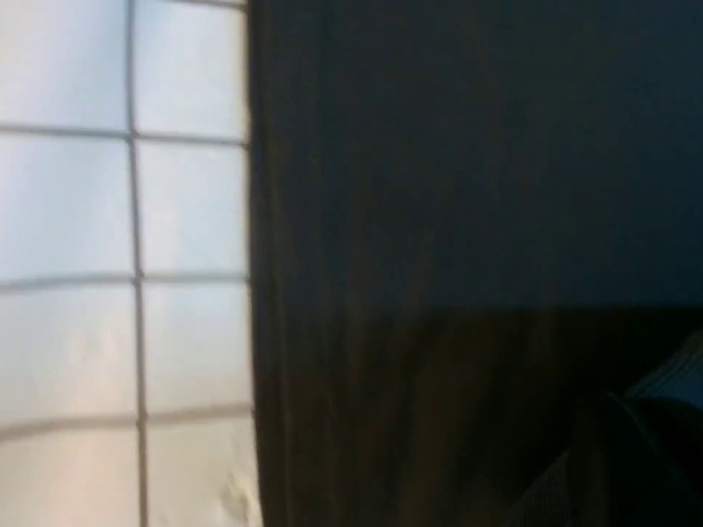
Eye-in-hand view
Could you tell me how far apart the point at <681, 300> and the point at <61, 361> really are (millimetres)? Somewhere around 207 millimetres.
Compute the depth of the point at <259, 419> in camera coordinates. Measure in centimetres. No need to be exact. Close to 20 centimetres.
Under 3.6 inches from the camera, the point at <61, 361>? no
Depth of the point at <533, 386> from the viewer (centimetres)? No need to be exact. About 22 centimetres.
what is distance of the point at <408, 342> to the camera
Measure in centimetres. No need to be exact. About 21 centimetres from the camera.
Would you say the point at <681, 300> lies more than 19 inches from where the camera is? no
